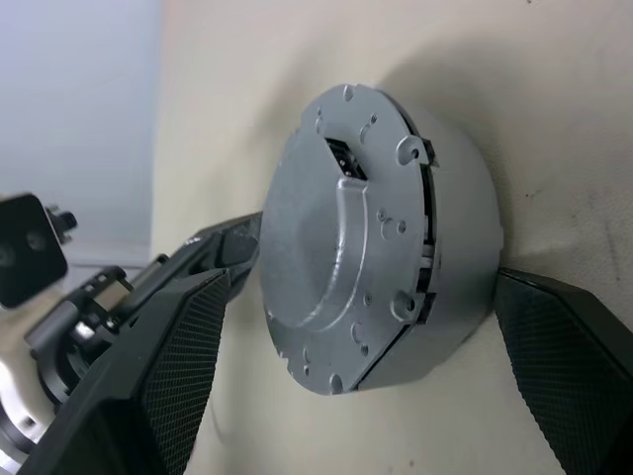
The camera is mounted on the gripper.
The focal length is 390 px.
the lid at [326, 257] camera depth (centimeters) = 10.0
more remote of pixel [558, 174] and pixel [566, 375] = pixel [558, 174]
camera depth of pixel [262, 124] (centimeters) = 23.9
